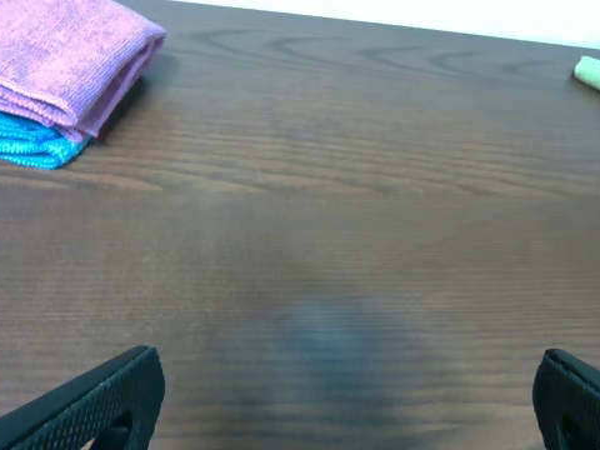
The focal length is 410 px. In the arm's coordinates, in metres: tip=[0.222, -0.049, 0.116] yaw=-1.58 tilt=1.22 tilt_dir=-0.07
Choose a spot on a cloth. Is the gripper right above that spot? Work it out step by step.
Cloth: pixel (46, 58)
Spot straight below the gripper: below the picture
Gap right in the picture ≈ -0.204 m
Gap up in the picture ≈ 0.237 m
Picture right, in the arm's axes = (cos(yaw), sin(yaw)) = (cos(-1.58), sin(-1.58)) = (-0.009, -1.000)
Picture up, in the arm's axes = (-sin(yaw), cos(yaw)) = (1.000, -0.009)
Move = gap right × picture right + gap up × picture up = -0.204 × (-0.009, -1.000) + 0.237 × (1.000, -0.009) = (0.239, 0.202) m
Goal = tip + move = (0.222, -0.049) + (0.239, 0.202) = (0.461, 0.153) m
Distance to move = √(0.239² + 0.202²) = 0.313 m
Lined up (within 0.02 m)? 0.313 ≥ 0.02, so no
